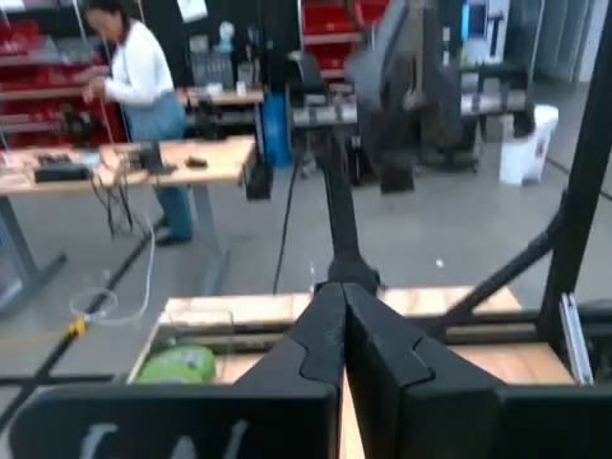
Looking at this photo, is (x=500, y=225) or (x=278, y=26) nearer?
(x=500, y=225)

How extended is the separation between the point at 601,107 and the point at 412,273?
79.55 inches

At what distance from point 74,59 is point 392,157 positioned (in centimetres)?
531.7

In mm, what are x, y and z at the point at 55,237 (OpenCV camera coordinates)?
(-2001, 66, 3276)

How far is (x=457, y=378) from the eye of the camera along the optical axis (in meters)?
0.060

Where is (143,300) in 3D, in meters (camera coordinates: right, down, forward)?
(-0.969, 0.421, 2.452)

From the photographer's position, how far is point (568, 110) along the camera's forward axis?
4695mm

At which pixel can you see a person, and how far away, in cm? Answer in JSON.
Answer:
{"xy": [139, 89], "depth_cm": 237.3}

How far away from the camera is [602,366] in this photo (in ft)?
2.467

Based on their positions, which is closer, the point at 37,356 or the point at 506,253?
the point at 37,356

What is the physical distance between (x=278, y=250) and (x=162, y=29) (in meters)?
3.358

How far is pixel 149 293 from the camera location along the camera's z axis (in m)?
2.518

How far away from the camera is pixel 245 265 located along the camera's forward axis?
2751 mm

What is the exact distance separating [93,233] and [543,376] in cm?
335.7

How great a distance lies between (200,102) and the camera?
4.444 meters

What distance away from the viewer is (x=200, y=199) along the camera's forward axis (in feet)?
8.349

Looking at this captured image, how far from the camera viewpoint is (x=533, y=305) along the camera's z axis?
89.6 cm

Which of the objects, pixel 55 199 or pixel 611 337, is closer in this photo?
pixel 611 337
